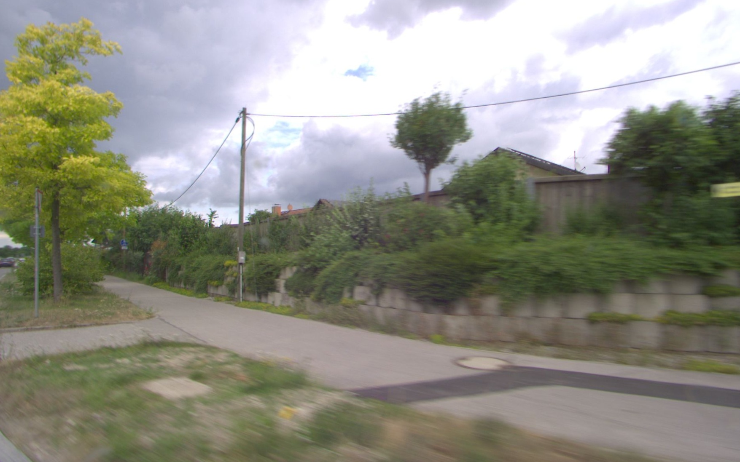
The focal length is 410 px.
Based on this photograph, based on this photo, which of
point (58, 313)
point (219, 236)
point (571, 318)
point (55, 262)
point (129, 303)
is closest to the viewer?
point (571, 318)

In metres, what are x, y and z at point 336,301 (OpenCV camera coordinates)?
(-0.82, 1.64, 9.96)

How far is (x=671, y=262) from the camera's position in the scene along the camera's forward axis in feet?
21.1

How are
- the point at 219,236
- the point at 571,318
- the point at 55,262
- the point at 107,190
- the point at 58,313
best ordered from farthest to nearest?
the point at 219,236, the point at 55,262, the point at 107,190, the point at 58,313, the point at 571,318

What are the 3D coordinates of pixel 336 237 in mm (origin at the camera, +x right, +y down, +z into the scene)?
(-928, 172, 11502)

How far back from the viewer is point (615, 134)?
7.92 m

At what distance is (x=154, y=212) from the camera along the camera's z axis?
34699 mm

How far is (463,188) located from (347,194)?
13.7 feet

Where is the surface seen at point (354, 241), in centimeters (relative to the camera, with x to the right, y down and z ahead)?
(-43, 29, 1165)

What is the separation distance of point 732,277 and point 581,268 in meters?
2.01

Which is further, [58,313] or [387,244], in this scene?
[387,244]

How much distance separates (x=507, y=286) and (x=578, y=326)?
1.21 metres

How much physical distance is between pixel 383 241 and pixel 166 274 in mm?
15624

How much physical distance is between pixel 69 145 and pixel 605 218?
12397 mm

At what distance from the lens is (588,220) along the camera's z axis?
8.16m

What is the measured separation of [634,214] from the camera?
30.1ft

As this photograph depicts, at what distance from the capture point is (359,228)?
12.1m

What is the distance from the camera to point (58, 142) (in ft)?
32.4

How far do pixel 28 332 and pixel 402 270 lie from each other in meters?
6.98

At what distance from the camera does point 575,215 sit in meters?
8.40

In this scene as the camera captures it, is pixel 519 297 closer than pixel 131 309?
Yes

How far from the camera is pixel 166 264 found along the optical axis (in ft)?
77.8

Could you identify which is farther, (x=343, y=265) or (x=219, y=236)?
(x=219, y=236)
